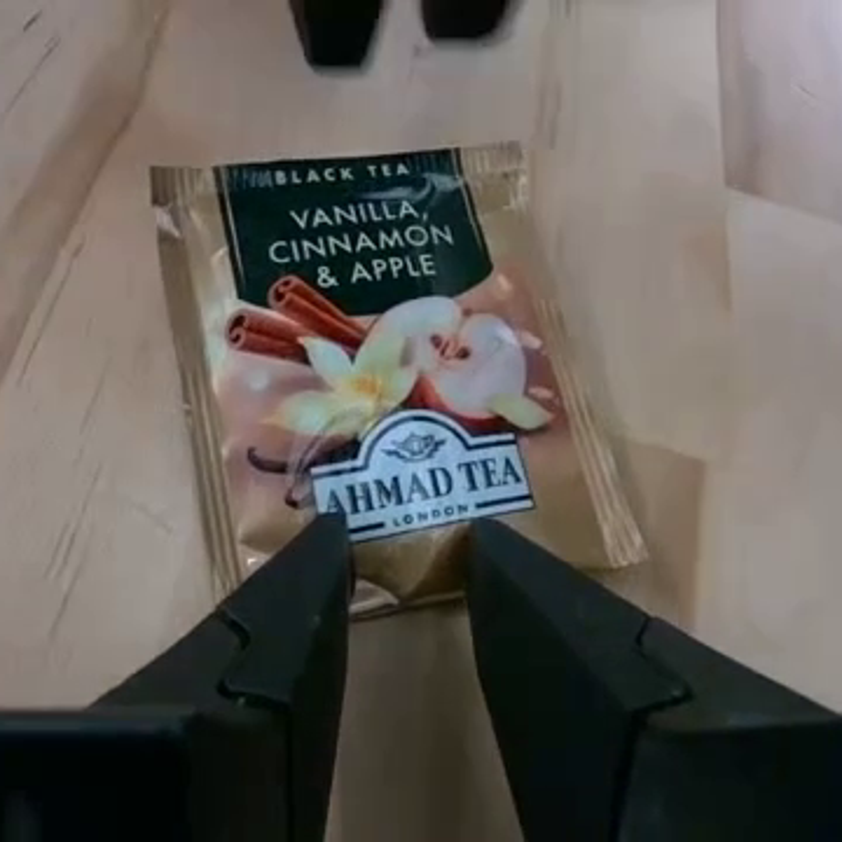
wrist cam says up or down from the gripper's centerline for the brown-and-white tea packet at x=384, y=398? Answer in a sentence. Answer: In this camera frame, the fingers aim at the brown-and-white tea packet at x=384, y=398 once they move up.
